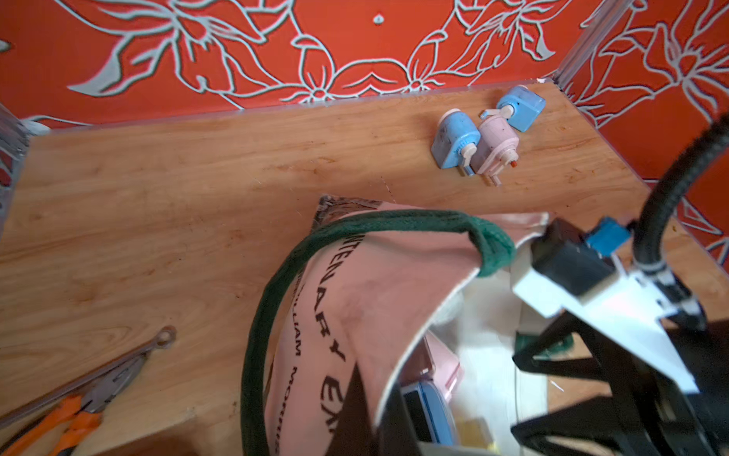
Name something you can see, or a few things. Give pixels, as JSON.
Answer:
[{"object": "green handle", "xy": [329, 232]}]

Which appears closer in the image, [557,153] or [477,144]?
[477,144]

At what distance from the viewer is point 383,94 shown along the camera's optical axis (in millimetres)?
591

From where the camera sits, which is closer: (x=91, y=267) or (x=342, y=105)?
(x=91, y=267)

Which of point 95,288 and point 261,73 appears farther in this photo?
point 261,73

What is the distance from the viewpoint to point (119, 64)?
401mm

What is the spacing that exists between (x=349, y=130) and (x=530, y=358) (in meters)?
0.444

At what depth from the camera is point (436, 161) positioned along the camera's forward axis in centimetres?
50.7

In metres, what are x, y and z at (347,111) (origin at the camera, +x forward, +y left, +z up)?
(0.538, 0.034, 0.227)

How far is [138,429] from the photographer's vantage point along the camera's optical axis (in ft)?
0.937

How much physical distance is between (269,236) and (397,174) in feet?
0.798

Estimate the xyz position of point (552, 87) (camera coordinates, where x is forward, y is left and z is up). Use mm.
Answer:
(676, -499, 351)

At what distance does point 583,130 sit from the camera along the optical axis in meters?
0.610

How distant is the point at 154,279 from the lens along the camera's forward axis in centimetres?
35.2

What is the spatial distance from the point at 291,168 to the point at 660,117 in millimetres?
803

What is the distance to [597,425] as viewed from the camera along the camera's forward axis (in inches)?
6.39

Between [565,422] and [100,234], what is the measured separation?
54.9cm

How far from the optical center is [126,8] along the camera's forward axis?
35.5cm
